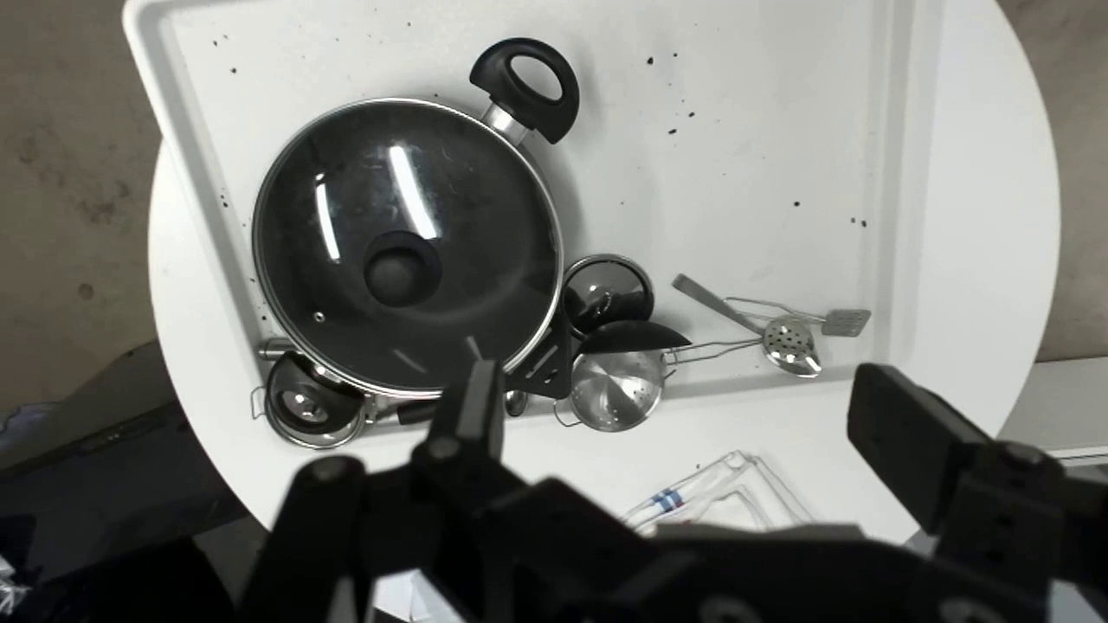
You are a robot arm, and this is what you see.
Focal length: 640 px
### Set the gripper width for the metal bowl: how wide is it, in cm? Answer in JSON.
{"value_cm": 8.7}

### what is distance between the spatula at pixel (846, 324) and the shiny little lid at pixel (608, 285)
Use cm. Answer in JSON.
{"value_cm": 23.3}

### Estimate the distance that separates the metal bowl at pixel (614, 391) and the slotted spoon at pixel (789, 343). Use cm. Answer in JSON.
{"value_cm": 17.4}

